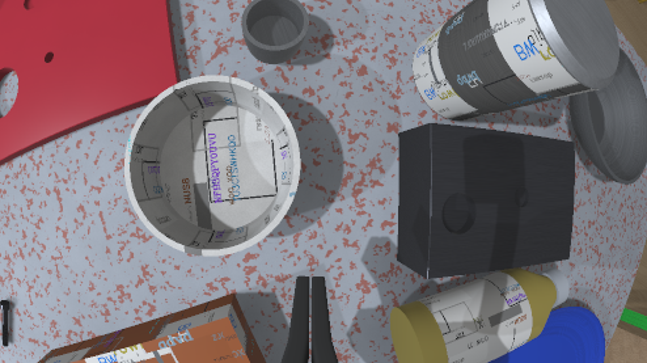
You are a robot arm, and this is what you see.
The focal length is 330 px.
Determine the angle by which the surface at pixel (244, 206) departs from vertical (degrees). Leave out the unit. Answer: 90
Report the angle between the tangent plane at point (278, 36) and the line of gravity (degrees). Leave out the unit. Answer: 90
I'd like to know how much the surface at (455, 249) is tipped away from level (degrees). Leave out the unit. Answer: 0
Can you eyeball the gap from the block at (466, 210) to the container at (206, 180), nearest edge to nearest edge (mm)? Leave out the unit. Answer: 69
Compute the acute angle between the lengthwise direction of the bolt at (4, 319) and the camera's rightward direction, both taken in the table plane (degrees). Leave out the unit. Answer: 70
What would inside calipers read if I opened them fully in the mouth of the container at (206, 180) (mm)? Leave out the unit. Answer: 82
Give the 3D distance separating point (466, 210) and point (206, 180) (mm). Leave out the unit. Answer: 154
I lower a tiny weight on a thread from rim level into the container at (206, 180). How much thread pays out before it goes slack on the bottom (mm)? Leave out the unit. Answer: 38
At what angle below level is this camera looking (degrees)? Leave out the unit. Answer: 80
